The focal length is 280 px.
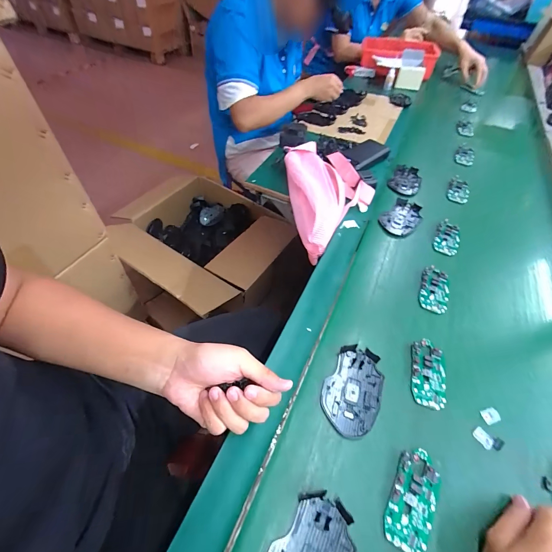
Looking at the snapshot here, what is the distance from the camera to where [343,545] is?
28.5cm

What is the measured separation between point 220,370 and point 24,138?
517 millimetres

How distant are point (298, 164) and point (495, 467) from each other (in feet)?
2.010

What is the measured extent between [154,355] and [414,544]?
0.331 metres

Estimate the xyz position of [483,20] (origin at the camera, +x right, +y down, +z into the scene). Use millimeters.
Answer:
(1287, -1585, 1746)

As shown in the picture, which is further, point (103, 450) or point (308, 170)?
point (308, 170)

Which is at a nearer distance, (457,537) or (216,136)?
(457,537)

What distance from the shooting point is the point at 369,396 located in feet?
1.239

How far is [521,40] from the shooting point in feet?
5.730

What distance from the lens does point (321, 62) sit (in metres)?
1.545

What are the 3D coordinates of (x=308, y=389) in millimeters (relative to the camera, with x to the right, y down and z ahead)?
(44, 154, 380)

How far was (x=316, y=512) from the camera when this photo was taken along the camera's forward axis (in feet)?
0.979

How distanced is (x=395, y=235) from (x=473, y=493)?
42.4cm

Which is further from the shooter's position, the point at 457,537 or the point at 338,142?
the point at 338,142

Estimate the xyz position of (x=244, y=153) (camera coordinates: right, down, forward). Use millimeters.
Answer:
(-123, -473, 1084)

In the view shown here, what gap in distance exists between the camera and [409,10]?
54.79 inches

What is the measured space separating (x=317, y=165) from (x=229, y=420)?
1.871 feet

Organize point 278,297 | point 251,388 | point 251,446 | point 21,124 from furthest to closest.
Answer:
point 278,297
point 21,124
point 251,446
point 251,388

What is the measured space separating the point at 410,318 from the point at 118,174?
2.071 metres

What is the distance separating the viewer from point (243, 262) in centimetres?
103.0

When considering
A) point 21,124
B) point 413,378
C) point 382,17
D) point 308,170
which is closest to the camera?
point 413,378

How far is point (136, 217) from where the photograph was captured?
1186 mm

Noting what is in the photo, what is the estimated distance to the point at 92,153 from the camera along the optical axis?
71.93 inches
